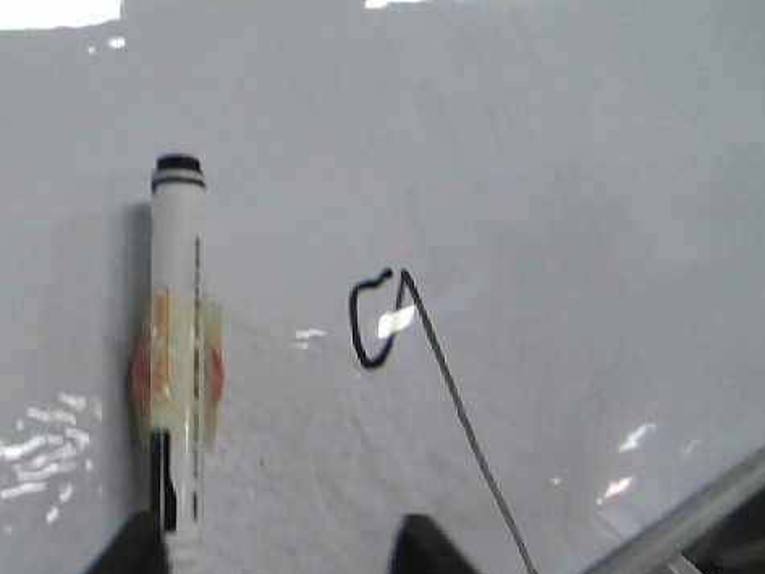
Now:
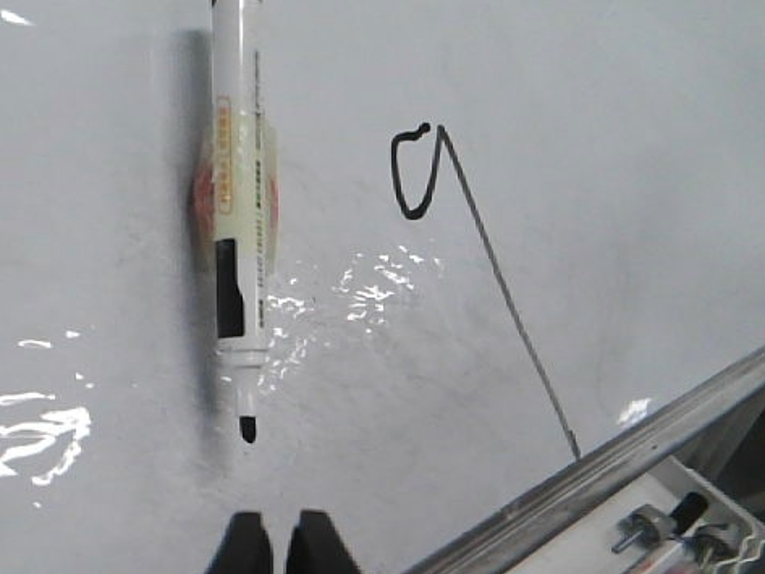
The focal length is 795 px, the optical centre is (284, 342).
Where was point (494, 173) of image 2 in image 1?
[460, 310]
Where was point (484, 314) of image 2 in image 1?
[445, 458]
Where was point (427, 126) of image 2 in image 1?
[389, 272]
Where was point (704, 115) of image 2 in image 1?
[689, 224]
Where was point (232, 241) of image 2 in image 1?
[166, 434]
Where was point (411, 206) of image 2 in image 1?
[370, 355]
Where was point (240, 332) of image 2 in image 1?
[171, 526]
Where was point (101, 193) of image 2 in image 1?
[32, 379]
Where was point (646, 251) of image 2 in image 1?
[621, 373]
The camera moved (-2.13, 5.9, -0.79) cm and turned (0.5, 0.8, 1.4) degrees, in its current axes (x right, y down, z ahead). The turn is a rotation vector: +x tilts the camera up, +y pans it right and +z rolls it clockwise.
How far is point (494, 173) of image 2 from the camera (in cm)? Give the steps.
Match in image 1: (460, 310)
Lens distortion: small
Without the rotation = (460, 310) rotated by (-0.5, -0.8, -1.4) degrees = (448, 313)
Shift in y = 313 - 173 = 140 px
Pixels from centre = 313 - 342 = -29 px
Depth = (focal length · move down - pixels from centre · move ahead) / shift = (795 · 5.9 - (-29) · (-0.79)) / 140 = (4690.5 - 22.91) / 140 = 4667.59 / 140 = 33.3 cm
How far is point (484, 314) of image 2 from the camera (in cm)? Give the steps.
Match in image 1: (445, 458)
Lens distortion: small
Without the rotation = (445, 458) rotated by (-0.5, -0.8, -1.4) degrees = (437, 461)
Shift in y = 461 - 314 = 147 px
Pixels from centre = 461 - 342 = 119 px
Depth = (focal length · move down - pixels from centre · move ahead) / shift = (795 · 5.9 - 119 · (-0.79)) / 147 = (4690.5 - (-94.01)) / 147 = 4784.51 / 147 = 32.5 cm
